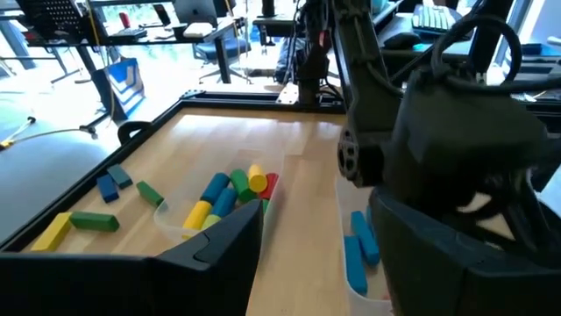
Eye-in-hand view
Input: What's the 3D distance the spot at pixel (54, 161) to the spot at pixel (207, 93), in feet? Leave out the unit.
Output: 7.2
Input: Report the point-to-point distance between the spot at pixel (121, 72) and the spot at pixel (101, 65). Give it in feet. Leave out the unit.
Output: 0.6
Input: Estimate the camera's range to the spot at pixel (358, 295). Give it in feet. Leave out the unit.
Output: 1.1
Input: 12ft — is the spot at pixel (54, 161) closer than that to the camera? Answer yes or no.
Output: yes
